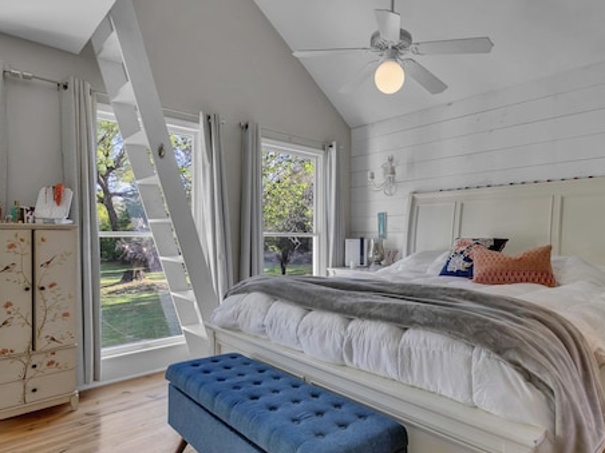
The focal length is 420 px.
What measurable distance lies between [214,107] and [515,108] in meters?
2.77

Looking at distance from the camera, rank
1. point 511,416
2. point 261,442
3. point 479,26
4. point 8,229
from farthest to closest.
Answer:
1. point 479,26
2. point 8,229
3. point 261,442
4. point 511,416

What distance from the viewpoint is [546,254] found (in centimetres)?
268

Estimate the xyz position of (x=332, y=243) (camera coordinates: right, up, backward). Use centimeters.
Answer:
(36, -21, -486)

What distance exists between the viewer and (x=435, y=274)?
3.37m

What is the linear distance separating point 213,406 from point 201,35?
339 cm

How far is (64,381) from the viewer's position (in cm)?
298

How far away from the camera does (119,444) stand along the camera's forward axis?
8.10 ft

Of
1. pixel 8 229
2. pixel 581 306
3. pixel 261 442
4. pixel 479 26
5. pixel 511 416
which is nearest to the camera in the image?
pixel 511 416

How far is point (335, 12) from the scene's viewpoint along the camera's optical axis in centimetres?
398

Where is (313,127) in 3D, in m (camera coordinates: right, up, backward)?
(0.15, 1.13, -4.84)

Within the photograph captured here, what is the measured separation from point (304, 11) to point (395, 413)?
12.5ft

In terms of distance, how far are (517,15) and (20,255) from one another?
3.88 m

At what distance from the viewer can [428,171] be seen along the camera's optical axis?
14.2 ft

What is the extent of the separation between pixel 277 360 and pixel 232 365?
25cm

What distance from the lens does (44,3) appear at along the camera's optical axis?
276cm

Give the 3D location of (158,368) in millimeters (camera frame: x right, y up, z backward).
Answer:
(-1227, -1231, -3737)

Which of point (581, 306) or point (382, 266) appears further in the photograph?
point (382, 266)

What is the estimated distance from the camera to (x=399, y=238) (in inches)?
183

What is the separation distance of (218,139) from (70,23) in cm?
135

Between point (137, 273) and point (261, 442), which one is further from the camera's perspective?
point (137, 273)

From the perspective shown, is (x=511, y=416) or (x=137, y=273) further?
(x=137, y=273)

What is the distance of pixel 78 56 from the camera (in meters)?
3.45
